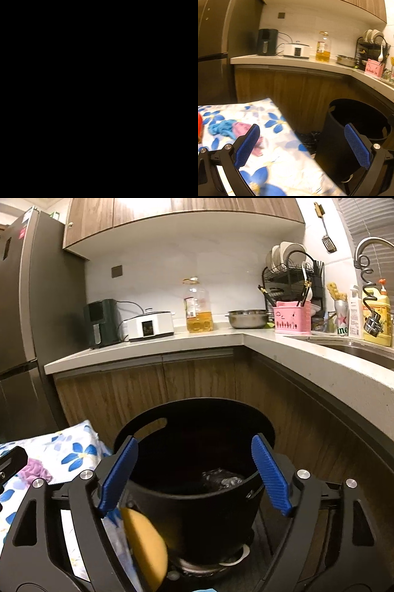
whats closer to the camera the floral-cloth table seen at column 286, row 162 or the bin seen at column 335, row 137 floral-cloth table
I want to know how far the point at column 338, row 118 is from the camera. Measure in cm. 37.7
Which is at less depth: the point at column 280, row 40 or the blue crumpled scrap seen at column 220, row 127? blue crumpled scrap seen at column 220, row 127
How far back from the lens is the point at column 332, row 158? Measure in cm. 24.8
